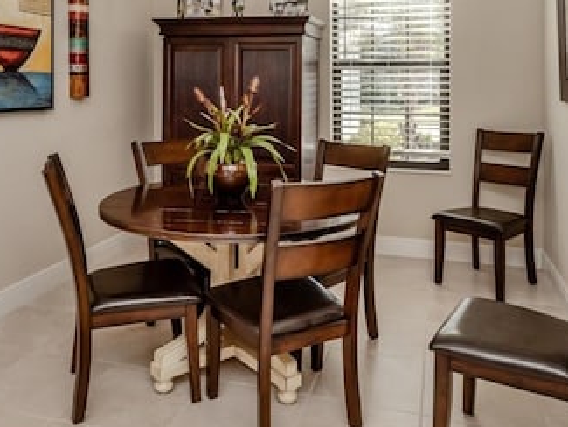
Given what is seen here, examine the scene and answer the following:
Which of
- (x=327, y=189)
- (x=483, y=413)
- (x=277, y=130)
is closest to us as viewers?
(x=327, y=189)

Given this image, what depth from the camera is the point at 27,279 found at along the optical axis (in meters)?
3.63

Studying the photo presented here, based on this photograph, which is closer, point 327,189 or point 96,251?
point 327,189

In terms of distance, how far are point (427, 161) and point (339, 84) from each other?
0.85 meters

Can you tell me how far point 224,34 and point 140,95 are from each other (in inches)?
42.4

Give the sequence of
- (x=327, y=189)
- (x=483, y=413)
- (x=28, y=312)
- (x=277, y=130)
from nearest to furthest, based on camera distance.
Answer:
1. (x=327, y=189)
2. (x=483, y=413)
3. (x=28, y=312)
4. (x=277, y=130)

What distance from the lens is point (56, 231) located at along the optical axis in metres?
3.89

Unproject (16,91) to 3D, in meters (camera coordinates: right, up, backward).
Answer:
(-1.49, 0.68, -3.33)

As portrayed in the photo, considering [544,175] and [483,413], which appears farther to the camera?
[544,175]

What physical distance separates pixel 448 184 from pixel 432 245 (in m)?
0.45

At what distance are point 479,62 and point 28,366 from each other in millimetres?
3368

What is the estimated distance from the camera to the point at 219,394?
260cm

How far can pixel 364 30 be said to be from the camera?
447cm

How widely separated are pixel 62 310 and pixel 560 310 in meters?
2.77

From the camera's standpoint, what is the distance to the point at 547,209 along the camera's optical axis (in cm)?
420

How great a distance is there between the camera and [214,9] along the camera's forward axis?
15.2 feet

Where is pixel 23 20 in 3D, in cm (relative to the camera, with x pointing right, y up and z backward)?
(-146, 108, -330)

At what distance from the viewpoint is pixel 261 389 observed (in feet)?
7.05

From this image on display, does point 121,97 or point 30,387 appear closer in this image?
point 30,387

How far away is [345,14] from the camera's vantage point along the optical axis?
4.48m

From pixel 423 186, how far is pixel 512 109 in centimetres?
81

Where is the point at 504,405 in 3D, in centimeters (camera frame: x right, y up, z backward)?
(86, -73, -258)

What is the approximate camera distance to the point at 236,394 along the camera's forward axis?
8.57ft
